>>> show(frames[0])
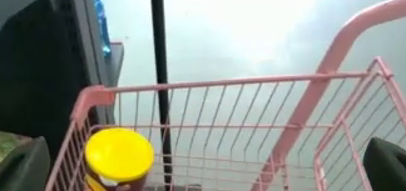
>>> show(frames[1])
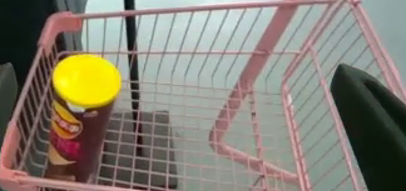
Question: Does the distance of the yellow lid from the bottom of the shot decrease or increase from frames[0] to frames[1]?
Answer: Increase.

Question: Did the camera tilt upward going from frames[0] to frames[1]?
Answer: No.

